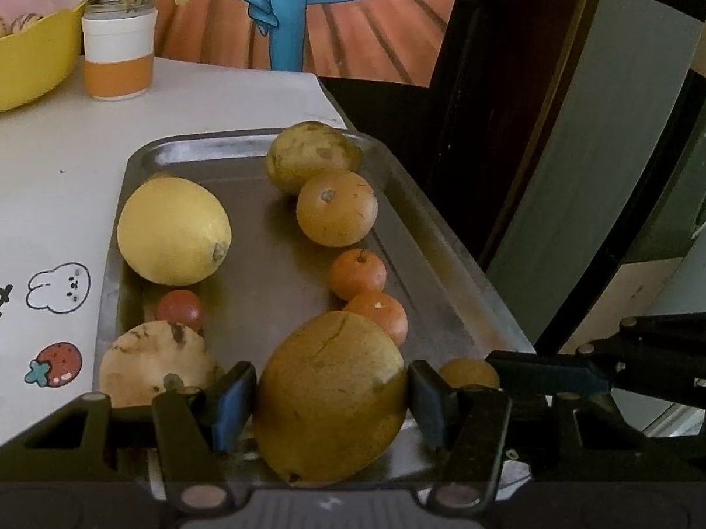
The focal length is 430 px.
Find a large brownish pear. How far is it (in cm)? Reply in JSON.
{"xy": [332, 395], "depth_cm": 13.1}
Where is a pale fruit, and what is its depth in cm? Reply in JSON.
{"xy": [155, 363], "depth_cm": 14.2}
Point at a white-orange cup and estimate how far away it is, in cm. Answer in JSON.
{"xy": [117, 54], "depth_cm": 36.6}
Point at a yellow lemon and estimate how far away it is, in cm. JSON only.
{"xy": [173, 232], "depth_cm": 19.9}
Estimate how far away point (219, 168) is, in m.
0.322
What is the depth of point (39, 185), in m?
0.275
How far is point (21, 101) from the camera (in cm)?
34.9
